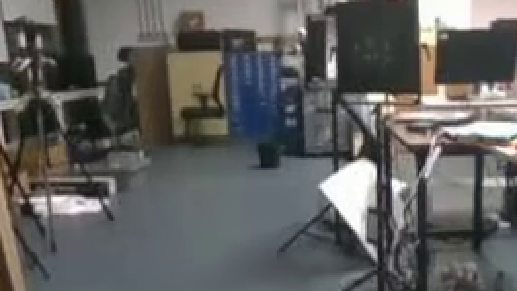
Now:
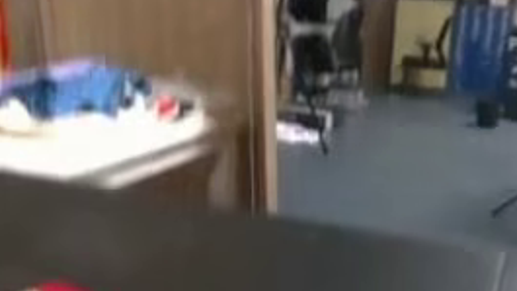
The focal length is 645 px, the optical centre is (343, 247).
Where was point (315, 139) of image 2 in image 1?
[97, 207]
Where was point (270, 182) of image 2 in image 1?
[13, 287]
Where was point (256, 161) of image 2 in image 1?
[2, 268]
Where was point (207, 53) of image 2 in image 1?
out of view
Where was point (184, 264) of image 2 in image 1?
out of view
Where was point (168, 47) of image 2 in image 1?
out of view
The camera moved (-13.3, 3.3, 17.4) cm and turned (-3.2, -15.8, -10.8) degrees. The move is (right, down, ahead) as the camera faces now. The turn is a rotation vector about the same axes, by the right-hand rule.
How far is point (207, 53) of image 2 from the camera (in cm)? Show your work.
Same point in image 1: out of view, so can't triangulate
Depth by eye ~ 145.4 cm
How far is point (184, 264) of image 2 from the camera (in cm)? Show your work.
Same point in image 1: out of view, so can't triangulate
Depth by eye ~ 51.1 cm
